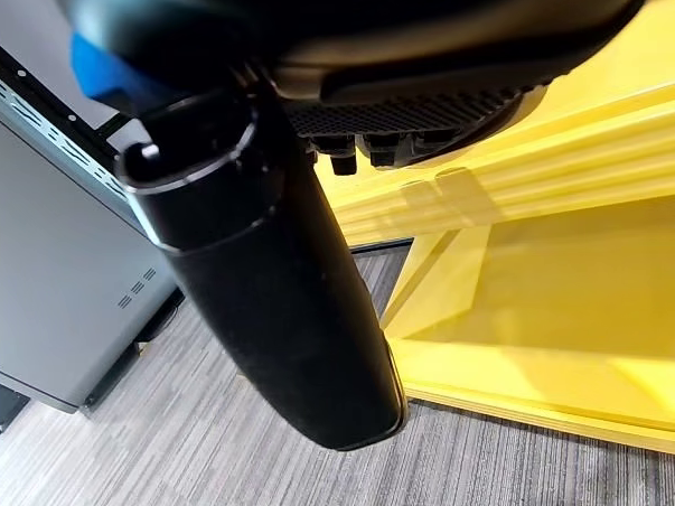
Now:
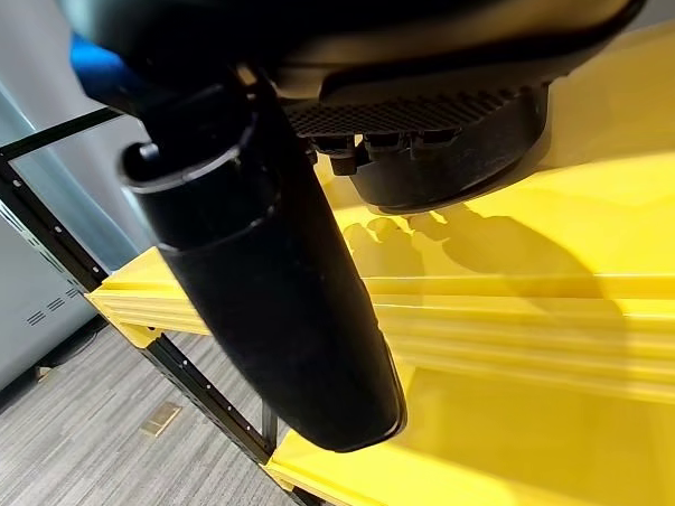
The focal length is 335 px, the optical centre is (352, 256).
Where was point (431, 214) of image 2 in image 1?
hidden
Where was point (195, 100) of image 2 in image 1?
on the gripper
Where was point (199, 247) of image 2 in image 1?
on the gripper
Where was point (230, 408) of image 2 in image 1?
hidden
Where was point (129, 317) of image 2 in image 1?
hidden
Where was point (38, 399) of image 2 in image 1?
[144, 367]
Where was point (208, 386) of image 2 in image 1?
hidden
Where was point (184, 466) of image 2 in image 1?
hidden
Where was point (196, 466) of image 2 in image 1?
hidden
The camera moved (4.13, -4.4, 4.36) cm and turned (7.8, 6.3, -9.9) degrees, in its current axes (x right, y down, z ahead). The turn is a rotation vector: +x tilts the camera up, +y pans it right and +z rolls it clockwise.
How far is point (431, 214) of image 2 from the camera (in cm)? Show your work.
Match in image 1: hidden, so can't triangulate
Depth by eye ≈ 21.0 cm
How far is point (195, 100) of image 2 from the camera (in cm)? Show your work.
Match in image 1: it moves with the camera, so can't triangulate
Depth by eye ≈ 4.8 cm
